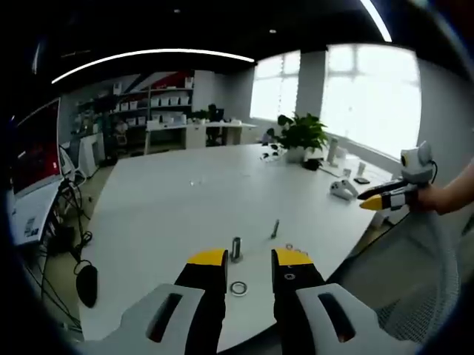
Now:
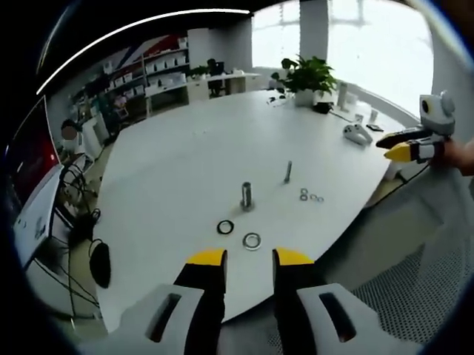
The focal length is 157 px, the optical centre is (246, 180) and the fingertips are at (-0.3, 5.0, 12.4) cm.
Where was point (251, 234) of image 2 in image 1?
[238, 283]
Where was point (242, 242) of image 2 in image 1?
[229, 289]
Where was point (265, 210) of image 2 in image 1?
[252, 262]
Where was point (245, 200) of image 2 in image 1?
[234, 252]
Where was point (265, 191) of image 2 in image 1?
[253, 245]
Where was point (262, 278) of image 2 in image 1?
[249, 319]
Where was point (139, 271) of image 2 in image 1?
[126, 299]
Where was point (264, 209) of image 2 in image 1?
[251, 261]
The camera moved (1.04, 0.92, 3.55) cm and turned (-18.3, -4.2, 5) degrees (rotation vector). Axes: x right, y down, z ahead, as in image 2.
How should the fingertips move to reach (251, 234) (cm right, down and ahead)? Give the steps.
In image 1: (238, 283)
Lens distortion: too large to triangulate
Depth by eye ≈ 29.3 cm
Right of the camera ≈ 0.9 cm
Down from the camera ≈ 10.6 cm
From the fingertips = (right, down, depth) − fingertips = (0.9, 10.6, 29.3) − (-0.3, 5.0, 12.4) = (1.2, 5.6, 16.9) cm
If I closed now, would that point be between the fingertips? no
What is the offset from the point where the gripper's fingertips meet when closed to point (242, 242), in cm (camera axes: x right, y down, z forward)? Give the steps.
In image 1: (229, 289)
Lens distortion: too large to triangulate
Depth by eye ≈ 28.0 cm
Right of the camera ≈ -0.8 cm
Down from the camera ≈ 11.8 cm
From the fingertips = (right, down, depth) − fingertips = (-0.8, 11.8, 28.0) − (-0.3, 5.0, 12.4) = (-0.5, 6.8, 15.6) cm
If I closed now, would that point be between the fingertips? no
